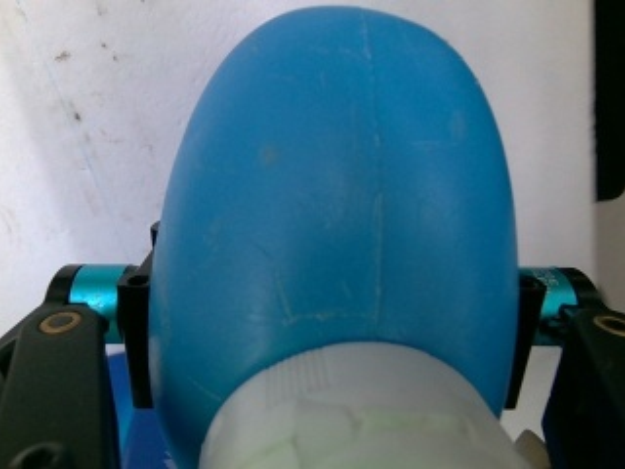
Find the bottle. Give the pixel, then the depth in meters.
(338, 196), 0.066 meters
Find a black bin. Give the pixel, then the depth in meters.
I can't spot any black bin.
